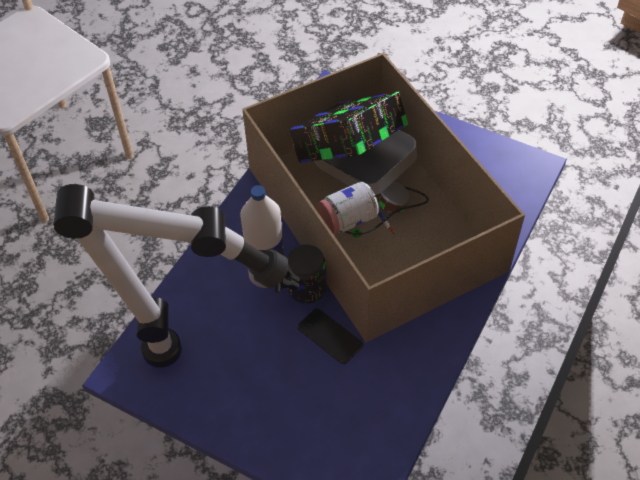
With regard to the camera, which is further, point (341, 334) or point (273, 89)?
point (273, 89)

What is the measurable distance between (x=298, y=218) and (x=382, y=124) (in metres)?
0.304

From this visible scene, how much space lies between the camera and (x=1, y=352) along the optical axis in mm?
2783

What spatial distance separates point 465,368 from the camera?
2.727m

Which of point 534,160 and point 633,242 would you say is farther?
point 633,242

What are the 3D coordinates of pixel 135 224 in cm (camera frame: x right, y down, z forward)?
(-33.8, -2.8, 166.4)

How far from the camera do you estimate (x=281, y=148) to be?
237.7 centimetres

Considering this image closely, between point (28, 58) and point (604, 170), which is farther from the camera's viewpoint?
point (604, 170)

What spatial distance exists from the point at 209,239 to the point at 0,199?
168.3 centimetres

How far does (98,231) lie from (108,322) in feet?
4.041

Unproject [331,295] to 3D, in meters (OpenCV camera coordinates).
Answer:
(0.027, 0.131, 2.142)

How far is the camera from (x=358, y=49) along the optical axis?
3559 millimetres

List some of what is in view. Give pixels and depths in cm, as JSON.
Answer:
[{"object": "can", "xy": [393, 197], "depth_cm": 224.2}, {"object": "box", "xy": [348, 128], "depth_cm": 208.9}]

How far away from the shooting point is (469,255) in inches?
78.98

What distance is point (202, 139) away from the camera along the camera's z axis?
329.0 centimetres

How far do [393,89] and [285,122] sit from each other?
291 mm

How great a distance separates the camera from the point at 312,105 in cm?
231.3

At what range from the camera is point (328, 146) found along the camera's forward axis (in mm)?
2145
